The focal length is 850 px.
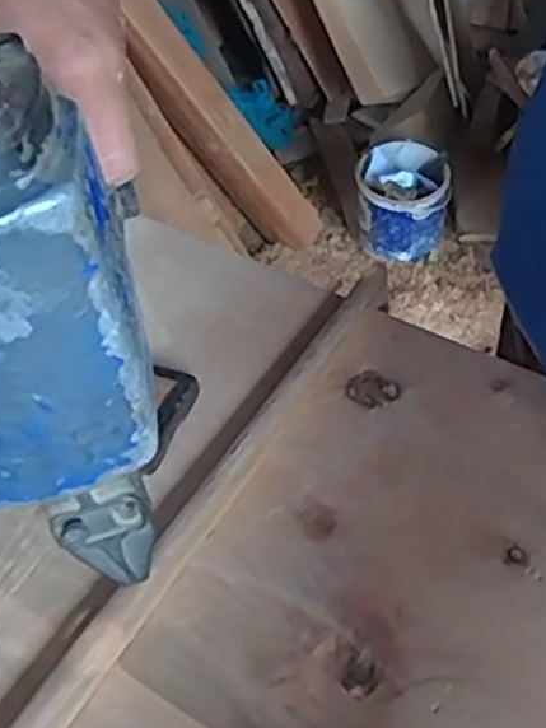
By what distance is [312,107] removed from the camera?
211.6cm

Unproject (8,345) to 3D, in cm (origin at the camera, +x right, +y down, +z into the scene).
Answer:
(-5.5, -0.5, 19.3)

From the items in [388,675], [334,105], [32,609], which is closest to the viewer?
[388,675]

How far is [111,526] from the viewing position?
10.81 inches

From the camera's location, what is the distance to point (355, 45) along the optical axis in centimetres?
207.5

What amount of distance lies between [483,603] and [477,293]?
1.42 m

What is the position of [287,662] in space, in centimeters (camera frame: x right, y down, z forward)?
(0.7, 9.3, 29.3)

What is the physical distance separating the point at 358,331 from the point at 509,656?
0.14m

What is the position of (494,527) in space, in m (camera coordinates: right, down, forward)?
(0.080, 0.058, 0.310)

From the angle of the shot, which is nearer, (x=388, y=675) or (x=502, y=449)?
(x=388, y=675)

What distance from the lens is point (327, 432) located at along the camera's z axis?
346 mm

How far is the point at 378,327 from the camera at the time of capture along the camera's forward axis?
376 millimetres

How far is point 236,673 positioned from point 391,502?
0.08 meters

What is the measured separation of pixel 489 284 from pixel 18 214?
1.57 meters

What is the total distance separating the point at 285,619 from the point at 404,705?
4.7cm

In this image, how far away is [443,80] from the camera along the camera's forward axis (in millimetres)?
1925

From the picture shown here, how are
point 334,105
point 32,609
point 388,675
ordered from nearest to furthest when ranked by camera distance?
1. point 388,675
2. point 32,609
3. point 334,105

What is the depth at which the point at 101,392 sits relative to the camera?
214 mm

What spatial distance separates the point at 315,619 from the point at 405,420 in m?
0.08

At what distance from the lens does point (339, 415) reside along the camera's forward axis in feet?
1.15

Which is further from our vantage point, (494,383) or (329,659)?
(494,383)

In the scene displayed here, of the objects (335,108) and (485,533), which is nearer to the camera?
(485,533)

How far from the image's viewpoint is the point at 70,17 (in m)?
0.23
